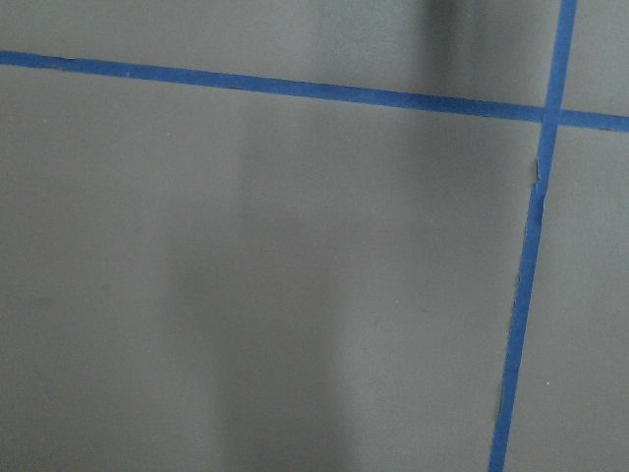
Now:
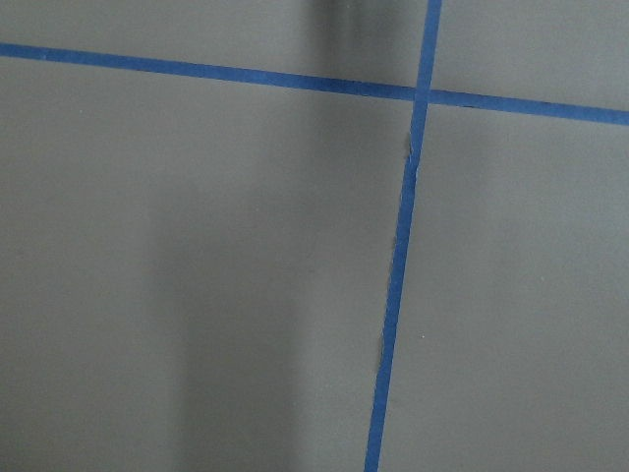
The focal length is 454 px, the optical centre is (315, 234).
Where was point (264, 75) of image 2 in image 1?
[373, 93]
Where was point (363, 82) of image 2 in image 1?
[484, 101]
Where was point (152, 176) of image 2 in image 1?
[247, 205]
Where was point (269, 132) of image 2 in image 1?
[377, 157]
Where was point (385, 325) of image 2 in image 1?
[505, 371]
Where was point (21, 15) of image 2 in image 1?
[100, 27]
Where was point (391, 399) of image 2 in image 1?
[510, 451]
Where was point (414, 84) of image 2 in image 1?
[542, 103]
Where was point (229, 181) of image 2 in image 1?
[332, 211]
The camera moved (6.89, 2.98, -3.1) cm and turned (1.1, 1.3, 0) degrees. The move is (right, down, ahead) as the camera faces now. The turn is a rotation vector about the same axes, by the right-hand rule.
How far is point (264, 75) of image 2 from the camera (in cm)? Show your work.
Match in image 1: (373, 93)
Lens distortion: small
With the camera's turn undone = (373, 93) rotated by (-1.1, -1.3, 0) degrees = (362, 103)
Parallax in x = 362 - 264 = 98 px
Pixels from centre = 362 - 315 = 47 px
Depth = (focal length * move right - pixels from centre * move ahead) / parallax = (454 * 6.89 - 47 * (-3.1)) / 98 = (3128.06 - (-145.7)) / 98 = 3273.76 / 98 = 33.4 cm
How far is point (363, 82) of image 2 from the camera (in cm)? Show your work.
Match in image 1: (484, 101)
Lens distortion: small
With the camera's turn undone = (484, 101) rotated by (-1.1, -1.3, 0) degrees = (471, 111)
Parallax in x = 471 - 363 = 108 px
Pixels from centre = 471 - 315 = 156 px
Depth = (focal length * move right - pixels from centre * move ahead) / parallax = (454 * 6.89 - 156 * (-3.1)) / 108 = (3128.06 - (-483.6)) / 108 = 3611.66 / 108 = 33.4 cm
